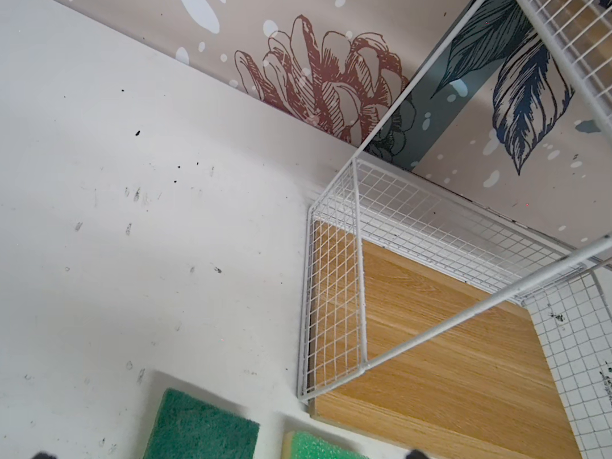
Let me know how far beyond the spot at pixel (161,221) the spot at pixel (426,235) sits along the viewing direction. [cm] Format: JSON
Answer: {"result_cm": 19.7}
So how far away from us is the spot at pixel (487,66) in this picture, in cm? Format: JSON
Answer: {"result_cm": 54.0}
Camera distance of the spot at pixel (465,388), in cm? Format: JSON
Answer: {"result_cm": 39.0}
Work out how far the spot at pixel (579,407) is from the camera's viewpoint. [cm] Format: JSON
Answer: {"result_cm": 48.4}
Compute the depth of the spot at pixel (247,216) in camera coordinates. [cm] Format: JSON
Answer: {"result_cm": 38.4}
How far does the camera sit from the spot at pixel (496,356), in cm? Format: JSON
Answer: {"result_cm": 44.0}
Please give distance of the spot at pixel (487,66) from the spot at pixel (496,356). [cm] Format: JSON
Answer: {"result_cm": 32.6}
